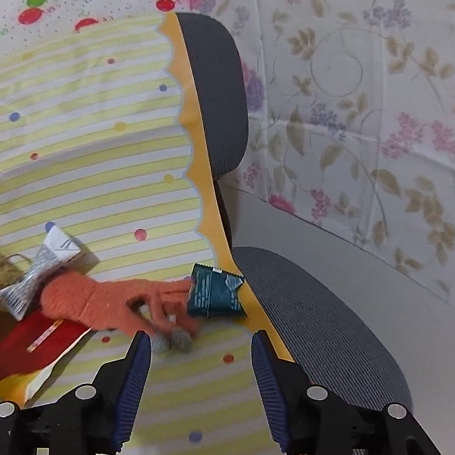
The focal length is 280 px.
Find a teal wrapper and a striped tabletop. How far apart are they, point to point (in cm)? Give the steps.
Teal wrapper: at (215, 295), depth ~ 26.1 cm
Striped tabletop: at (106, 178), depth ~ 31.3 cm
Difference across the image ~ 18.4 cm
Depth difference = 31.3 - 26.1 = 5.2 cm
Distance = sqrt(difference across the image**2 + depth difference**2) = sqrt(18.4**2 + 5.2**2) = 19.1 cm
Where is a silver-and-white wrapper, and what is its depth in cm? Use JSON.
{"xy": [35, 274], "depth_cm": 24.6}
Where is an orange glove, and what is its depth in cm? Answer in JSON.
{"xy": [106, 303], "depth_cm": 27.3}
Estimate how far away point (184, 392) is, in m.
0.207
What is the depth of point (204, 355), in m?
0.234
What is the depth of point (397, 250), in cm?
34.6
